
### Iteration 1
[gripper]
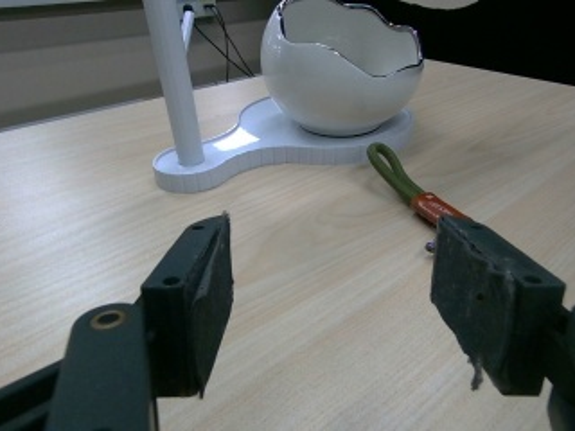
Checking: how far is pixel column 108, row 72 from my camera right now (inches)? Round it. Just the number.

47

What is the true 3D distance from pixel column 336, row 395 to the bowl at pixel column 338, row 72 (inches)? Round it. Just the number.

8

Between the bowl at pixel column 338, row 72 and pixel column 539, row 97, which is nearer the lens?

bowl at pixel column 338, row 72

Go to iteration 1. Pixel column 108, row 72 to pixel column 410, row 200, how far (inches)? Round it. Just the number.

47


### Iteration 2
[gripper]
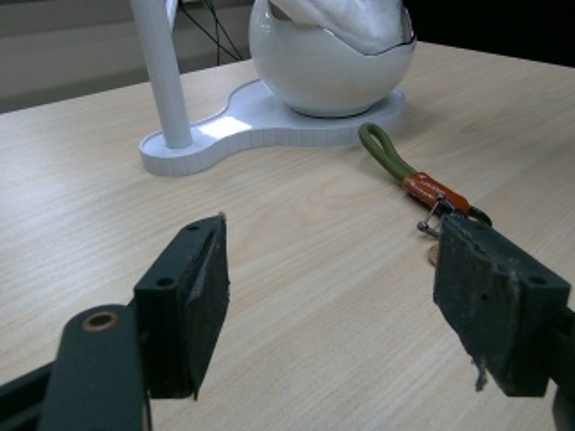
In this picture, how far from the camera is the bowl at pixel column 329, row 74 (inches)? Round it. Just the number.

11

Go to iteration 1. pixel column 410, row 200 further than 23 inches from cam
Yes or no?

No

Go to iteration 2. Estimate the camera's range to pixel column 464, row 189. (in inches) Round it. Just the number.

10

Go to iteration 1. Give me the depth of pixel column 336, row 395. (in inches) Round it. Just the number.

6

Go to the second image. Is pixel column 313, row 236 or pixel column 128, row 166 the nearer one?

pixel column 313, row 236

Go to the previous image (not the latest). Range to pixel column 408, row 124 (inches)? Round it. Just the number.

14

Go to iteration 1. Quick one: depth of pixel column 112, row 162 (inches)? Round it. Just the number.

13

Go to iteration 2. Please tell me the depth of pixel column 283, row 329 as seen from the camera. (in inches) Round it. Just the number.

6

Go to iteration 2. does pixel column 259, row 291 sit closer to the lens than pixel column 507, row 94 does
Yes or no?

Yes

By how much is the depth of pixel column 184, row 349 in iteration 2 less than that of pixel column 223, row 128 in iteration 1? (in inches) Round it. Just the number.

12

